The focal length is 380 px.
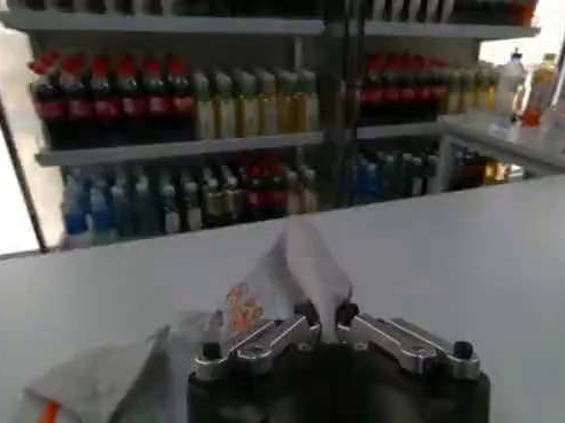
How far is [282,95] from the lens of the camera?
50.92 inches

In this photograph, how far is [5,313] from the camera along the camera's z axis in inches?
15.51

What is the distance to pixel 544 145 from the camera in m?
0.99

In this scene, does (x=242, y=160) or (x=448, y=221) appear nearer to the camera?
(x=448, y=221)

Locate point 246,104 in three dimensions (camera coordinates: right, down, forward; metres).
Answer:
(-0.114, -0.351, 1.251)

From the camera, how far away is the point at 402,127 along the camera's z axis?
1.43m

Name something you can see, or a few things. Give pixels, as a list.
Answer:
- cloth [296, 270]
- orange-red strip [47, 410]

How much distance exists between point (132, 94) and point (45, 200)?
825 millimetres

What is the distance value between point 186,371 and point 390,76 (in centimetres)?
133.2

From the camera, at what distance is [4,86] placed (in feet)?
4.80

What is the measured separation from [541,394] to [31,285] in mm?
514

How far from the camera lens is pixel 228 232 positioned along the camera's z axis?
543 mm

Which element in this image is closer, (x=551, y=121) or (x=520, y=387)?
(x=520, y=387)

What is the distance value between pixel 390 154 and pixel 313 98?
17.45 inches

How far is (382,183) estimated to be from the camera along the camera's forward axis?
1522 mm

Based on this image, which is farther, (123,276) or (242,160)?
(242,160)

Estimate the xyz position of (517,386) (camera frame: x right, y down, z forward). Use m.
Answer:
(0.193, 0.144, 0.298)

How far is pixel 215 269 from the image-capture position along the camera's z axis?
1.509ft
